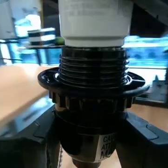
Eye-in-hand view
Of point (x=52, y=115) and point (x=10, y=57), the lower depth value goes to point (x=52, y=115).
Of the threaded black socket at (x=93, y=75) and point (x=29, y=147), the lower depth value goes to point (x=29, y=147).
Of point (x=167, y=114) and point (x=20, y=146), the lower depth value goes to point (x=20, y=146).
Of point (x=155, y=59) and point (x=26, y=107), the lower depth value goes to point (x=26, y=107).
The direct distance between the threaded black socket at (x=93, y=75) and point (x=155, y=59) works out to 3365 millimetres.
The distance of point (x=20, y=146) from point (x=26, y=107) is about 554 millimetres.
